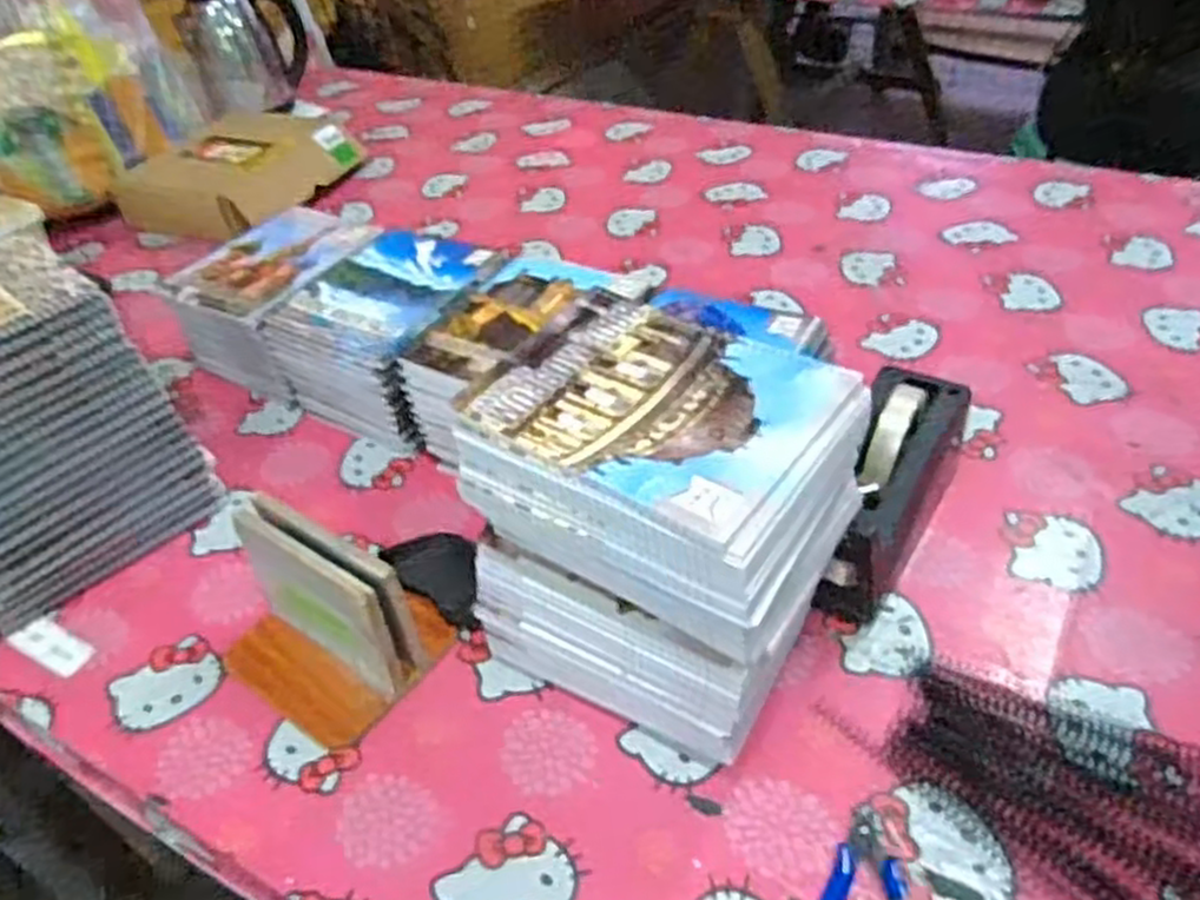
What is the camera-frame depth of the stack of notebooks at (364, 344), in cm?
89.9
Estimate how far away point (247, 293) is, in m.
0.903
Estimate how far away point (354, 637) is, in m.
0.585
